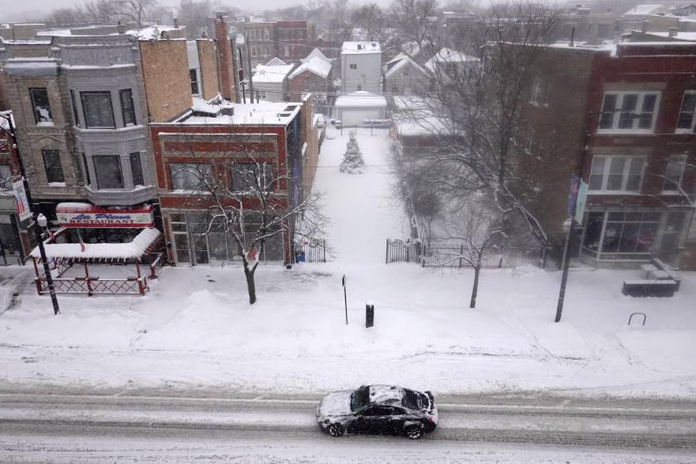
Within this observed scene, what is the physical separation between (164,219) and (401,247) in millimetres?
12364

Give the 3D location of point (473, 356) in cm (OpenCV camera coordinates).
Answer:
(469, 466, 1872)

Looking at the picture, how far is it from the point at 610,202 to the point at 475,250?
780 cm

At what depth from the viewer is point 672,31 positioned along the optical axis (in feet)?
91.9

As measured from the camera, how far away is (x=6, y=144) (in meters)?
24.7

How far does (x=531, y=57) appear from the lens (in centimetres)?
2543

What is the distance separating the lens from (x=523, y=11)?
31.4m

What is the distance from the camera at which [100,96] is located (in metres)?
23.3

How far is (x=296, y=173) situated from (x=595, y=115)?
15466 millimetres

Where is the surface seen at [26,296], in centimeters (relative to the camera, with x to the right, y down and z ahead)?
(-1515, 305, 2304)

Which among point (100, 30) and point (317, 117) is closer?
point (100, 30)

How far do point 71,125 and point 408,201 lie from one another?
19.5 meters

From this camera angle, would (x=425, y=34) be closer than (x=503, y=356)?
No

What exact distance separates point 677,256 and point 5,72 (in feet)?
111

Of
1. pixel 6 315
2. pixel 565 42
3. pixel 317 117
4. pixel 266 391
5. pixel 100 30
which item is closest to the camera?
pixel 266 391

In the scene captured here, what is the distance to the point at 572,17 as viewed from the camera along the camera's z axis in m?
54.8

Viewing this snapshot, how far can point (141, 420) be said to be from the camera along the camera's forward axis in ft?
50.2

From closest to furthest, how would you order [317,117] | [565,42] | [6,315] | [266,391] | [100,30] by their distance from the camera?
1. [266,391]
2. [6,315]
3. [100,30]
4. [565,42]
5. [317,117]

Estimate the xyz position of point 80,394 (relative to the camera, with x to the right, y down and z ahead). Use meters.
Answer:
(-9.04, 5.51, 16.54)

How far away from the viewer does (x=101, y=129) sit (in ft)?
77.5

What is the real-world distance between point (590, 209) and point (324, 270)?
13614 millimetres

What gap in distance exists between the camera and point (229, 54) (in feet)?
113

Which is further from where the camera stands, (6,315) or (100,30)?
(100,30)
